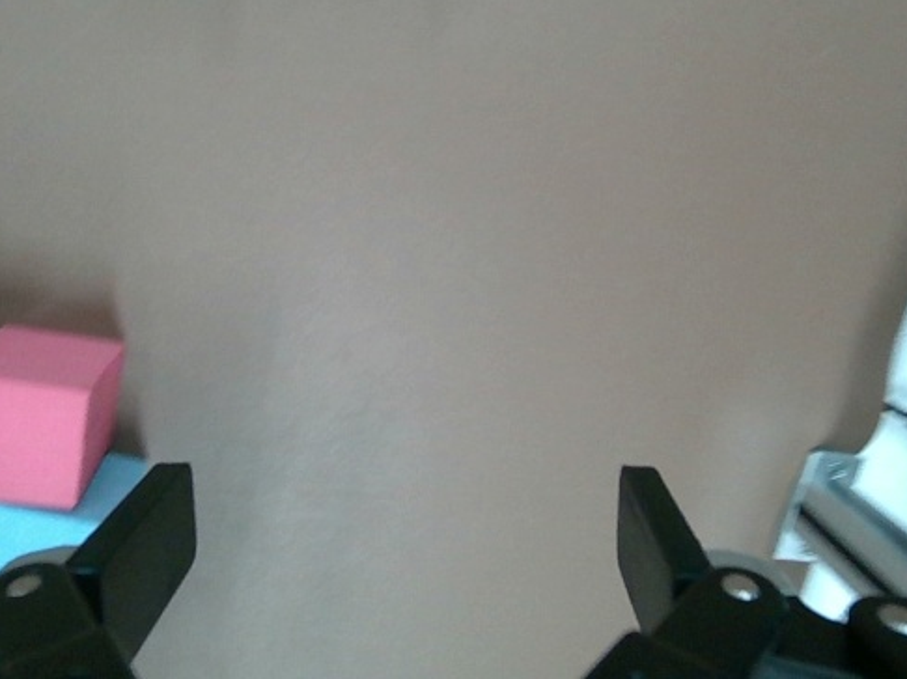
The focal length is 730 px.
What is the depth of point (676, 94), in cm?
39.6
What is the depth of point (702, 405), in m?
0.448
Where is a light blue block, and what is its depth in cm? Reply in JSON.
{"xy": [12, 530], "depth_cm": 31.7}
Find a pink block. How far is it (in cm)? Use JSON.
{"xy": [32, 394], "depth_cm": 31.0}
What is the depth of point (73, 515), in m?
0.327
